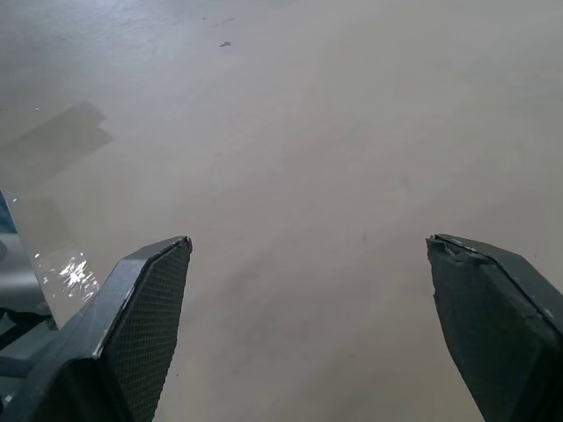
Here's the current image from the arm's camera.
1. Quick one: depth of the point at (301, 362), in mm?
116 millimeters
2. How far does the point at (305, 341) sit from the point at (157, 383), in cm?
6.2 centimeters
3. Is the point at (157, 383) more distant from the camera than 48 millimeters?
yes
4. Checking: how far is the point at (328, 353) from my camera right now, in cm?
11.6 centimeters
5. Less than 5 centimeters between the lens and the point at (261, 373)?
no
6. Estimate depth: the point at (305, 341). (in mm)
123 millimeters
